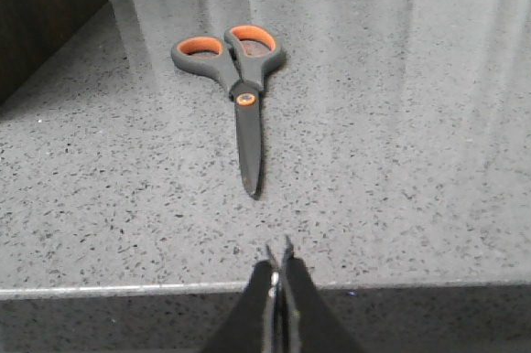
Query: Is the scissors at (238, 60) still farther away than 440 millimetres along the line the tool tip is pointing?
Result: no
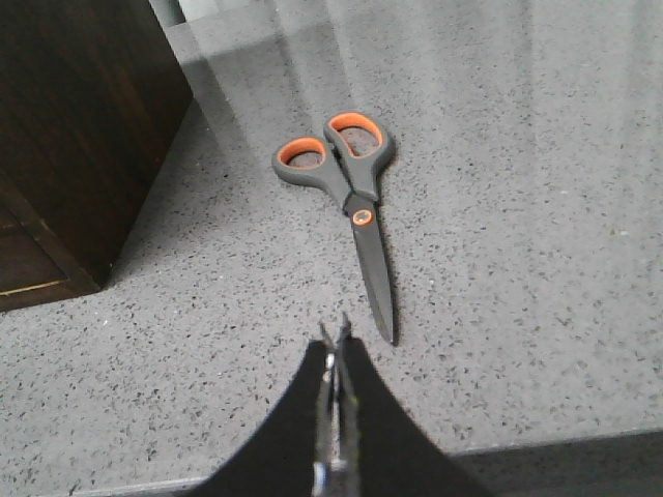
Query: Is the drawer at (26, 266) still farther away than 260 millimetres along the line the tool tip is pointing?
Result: no
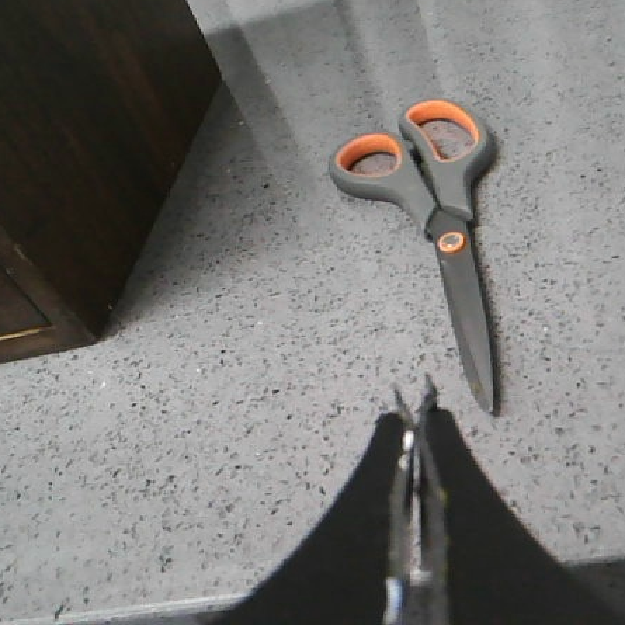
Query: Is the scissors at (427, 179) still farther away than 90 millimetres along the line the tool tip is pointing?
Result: yes
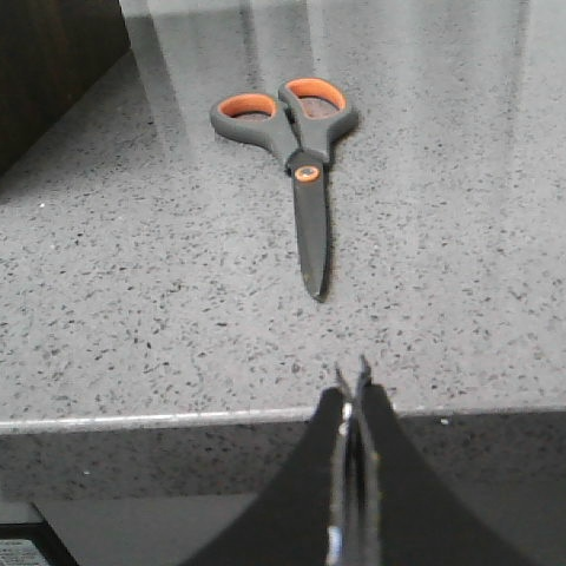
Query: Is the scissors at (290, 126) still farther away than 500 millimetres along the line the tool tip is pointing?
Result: no
